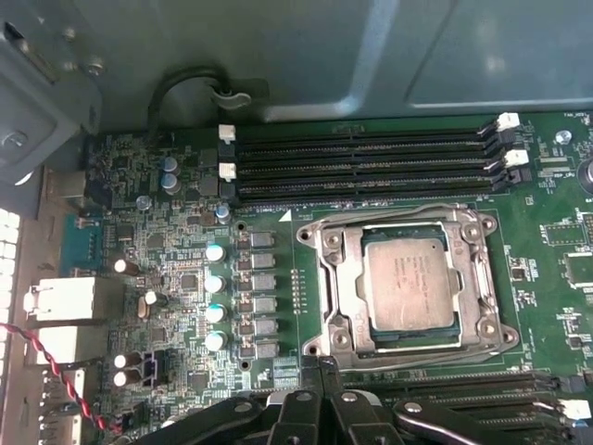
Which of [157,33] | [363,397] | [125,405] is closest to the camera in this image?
[363,397]

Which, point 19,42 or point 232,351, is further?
point 232,351

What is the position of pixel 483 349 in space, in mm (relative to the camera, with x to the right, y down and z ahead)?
(88, 57, 171)

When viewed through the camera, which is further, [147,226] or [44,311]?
[147,226]

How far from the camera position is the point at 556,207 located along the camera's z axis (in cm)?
19.1

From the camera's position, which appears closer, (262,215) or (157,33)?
(157,33)

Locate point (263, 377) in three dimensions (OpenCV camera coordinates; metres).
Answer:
(-0.015, 0.070, 0.169)

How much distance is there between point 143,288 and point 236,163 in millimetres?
76

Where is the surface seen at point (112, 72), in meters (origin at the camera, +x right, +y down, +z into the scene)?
(-0.077, -0.065, 0.153)

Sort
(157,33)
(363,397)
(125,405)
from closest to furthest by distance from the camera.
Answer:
(363,397), (157,33), (125,405)

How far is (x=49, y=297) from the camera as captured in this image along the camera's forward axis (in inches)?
5.82

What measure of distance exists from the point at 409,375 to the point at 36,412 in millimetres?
159

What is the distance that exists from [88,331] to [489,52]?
0.211 m

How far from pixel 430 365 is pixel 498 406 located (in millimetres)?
33

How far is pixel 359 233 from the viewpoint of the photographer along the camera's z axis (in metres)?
0.178

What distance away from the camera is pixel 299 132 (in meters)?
0.199

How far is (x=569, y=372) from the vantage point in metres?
0.172

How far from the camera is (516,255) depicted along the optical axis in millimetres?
185

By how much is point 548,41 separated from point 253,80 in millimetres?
128

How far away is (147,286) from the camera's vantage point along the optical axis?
0.179m

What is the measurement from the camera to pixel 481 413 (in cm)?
16.2

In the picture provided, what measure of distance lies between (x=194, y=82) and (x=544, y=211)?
0.616ft

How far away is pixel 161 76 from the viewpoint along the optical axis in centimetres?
16.0
